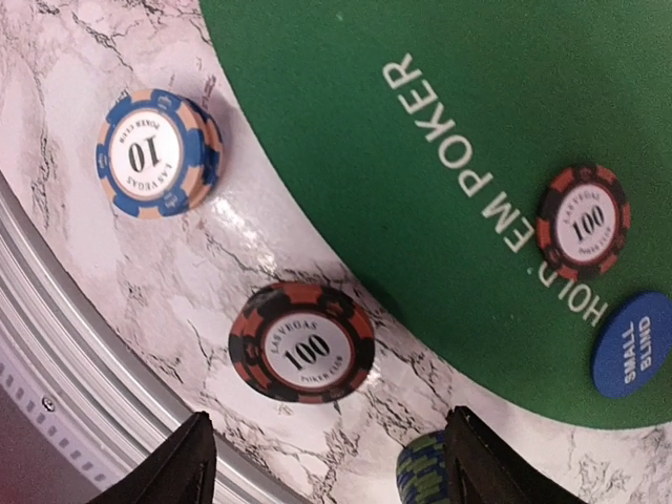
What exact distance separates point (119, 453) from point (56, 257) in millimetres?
116

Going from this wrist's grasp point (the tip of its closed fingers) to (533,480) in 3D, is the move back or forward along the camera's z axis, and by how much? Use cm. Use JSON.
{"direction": "back", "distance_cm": 3.9}

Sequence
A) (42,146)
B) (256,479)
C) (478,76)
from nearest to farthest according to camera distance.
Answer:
1. (478,76)
2. (42,146)
3. (256,479)

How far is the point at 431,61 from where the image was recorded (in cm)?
9.5

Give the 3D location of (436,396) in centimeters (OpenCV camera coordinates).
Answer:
(4.1, 5.6, 12.6)

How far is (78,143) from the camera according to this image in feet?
0.374

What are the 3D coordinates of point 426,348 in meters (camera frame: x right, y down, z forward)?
(0.035, 0.035, 0.121)

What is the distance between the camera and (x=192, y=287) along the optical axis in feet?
0.406

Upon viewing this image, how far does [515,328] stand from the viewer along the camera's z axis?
0.113 meters

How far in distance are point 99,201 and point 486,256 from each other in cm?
14.0

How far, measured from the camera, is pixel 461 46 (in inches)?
3.65

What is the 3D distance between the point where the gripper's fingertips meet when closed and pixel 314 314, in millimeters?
35

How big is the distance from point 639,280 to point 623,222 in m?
0.030

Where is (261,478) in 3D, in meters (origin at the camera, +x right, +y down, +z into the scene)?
(-0.032, 0.111, 0.150)

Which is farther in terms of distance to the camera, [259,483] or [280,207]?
[259,483]

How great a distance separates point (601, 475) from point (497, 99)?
7.98 inches

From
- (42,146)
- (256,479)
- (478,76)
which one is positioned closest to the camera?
(478,76)

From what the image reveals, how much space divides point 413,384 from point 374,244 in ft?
0.186

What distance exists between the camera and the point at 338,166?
0.106 meters

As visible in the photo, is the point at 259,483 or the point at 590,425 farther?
the point at 259,483

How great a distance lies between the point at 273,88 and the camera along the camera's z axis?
4.00 inches

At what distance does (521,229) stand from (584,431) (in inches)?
4.39

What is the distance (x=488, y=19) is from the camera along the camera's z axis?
0.292 feet

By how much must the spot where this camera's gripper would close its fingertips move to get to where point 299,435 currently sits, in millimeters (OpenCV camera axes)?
(-13, 25, 44)

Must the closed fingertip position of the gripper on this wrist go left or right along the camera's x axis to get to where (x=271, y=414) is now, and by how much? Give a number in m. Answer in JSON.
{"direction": "left", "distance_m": 0.024}

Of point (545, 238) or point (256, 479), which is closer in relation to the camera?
point (545, 238)

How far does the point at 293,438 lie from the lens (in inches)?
5.43
